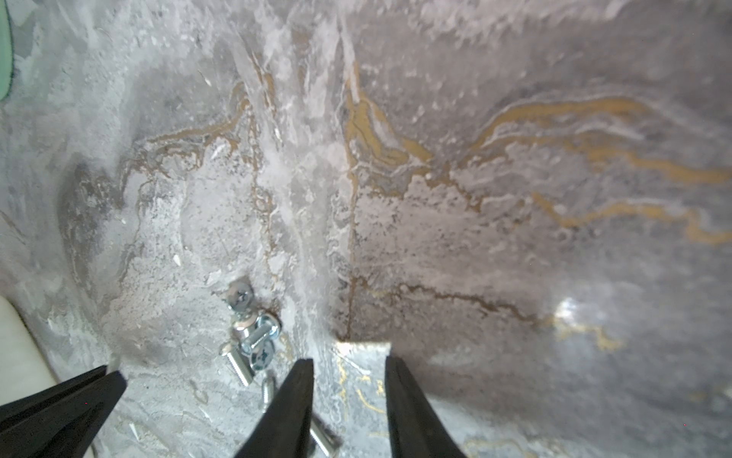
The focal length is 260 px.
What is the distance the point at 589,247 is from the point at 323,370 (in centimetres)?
10.2

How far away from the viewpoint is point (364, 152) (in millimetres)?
82

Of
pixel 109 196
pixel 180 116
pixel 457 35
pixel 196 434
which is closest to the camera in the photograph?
pixel 457 35

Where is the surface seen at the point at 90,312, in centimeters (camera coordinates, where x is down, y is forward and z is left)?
(6.3, 20.0, 20.4)

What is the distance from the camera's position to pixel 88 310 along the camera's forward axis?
0.662 ft

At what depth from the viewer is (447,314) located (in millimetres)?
83

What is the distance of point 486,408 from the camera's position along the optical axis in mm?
85

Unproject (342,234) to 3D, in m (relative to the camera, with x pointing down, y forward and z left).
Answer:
(0.003, 0.092, 0.003)

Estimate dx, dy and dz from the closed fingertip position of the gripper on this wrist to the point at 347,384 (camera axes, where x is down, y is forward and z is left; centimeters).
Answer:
(1.2, 1.3, 0.2)

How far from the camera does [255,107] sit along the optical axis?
9.5 centimetres

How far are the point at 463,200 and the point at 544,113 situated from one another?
0.026m

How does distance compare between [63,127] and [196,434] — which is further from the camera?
[196,434]

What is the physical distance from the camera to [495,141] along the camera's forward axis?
0.067 meters

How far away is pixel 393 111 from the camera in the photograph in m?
0.076

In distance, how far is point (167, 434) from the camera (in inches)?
7.64

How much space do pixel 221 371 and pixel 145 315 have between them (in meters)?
0.066

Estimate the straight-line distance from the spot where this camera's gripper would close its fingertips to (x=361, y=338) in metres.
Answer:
0.011

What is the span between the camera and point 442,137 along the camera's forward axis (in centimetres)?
7.2

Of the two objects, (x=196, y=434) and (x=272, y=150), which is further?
(x=196, y=434)

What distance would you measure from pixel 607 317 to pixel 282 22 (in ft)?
0.403

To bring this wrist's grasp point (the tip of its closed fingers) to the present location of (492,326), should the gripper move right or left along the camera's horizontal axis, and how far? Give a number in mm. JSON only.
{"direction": "right", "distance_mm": 43}

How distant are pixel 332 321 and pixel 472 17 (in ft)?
0.330

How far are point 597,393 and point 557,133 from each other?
67mm

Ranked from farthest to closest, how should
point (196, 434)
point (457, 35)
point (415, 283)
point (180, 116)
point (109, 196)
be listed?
point (196, 434) → point (109, 196) → point (180, 116) → point (415, 283) → point (457, 35)

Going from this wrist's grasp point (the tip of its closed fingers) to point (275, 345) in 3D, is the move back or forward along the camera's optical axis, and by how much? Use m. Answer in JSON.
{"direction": "forward", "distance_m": 0.026}

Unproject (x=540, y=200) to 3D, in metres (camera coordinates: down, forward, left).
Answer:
(-0.006, 0.066, -0.049)

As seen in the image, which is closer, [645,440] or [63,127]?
[645,440]
